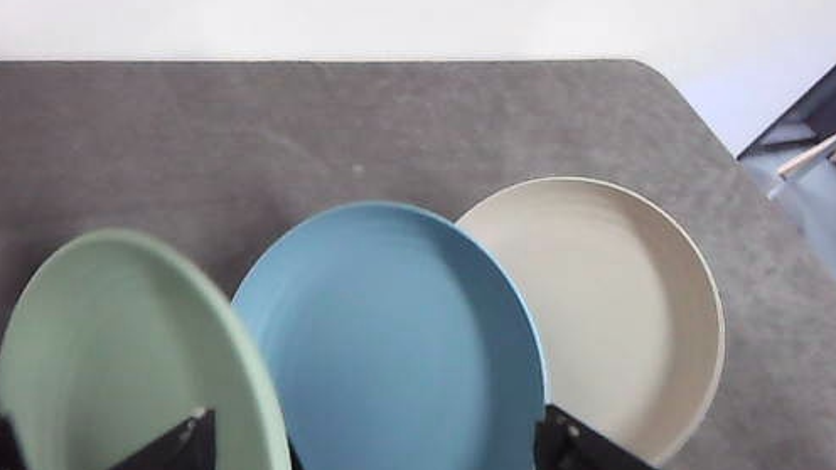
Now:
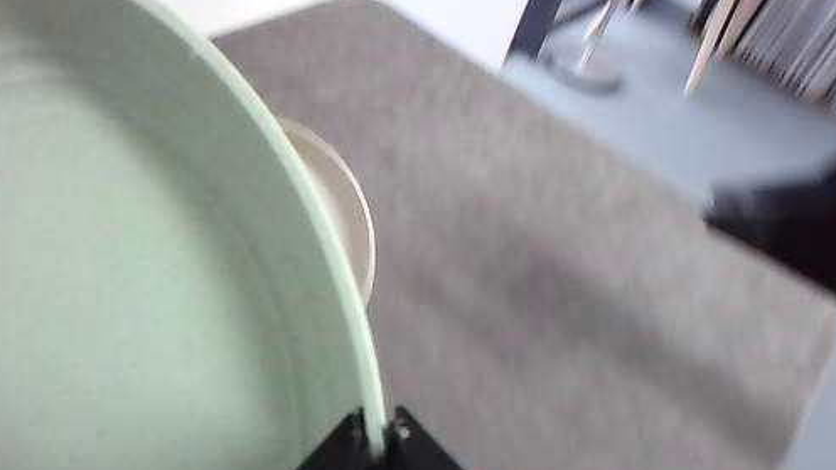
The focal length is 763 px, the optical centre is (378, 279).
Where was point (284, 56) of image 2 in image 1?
[563, 103]
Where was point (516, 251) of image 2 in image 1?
[769, 408]
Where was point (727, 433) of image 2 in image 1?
out of view
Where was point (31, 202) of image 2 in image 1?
out of view
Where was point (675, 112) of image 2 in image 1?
out of view
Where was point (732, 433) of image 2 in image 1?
out of view
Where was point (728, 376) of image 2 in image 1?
out of view
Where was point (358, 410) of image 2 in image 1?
on the gripper
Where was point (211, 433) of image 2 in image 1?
out of view
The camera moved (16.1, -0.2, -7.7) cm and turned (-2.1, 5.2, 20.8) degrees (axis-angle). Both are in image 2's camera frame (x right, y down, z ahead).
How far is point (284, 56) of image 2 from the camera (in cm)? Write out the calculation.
Match in image 1: (563, 103)
Lens distortion: small
Corrected for the turn = (563, 103) rotated by (2.1, -5.2, -20.8) degrees = (415, 35)
Parallax in x = 415 - 284 = 131 px
Pixels from centre = 415 - 378 = 37 px
Depth = (focal length · move right - pixels from centre · move ahead) / parallax = (763 · 16.1 - 37 · (-7.7)) / 131 = (12284.3 - (-284.9)) / 131 = 12569.2 / 131 = 95.9 cm
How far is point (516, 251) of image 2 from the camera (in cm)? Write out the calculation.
Match in image 1: (769, 408)
Lens distortion: small
Corrected for the turn = (769, 408) rotated by (2.1, -5.2, -20.8) degrees = (700, 247)
Parallax in x = 700 - 516 = 184 px
Pixels from centre = 700 - 378 = 322 px
Depth = (focal length · move right - pixels from centre · move ahead) / parallax = (763 · 16.1 - 322 · (-7.7)) / 184 = (12284.3 - (-2479.4)) / 184 = 14763.7 / 184 = 80.2 cm
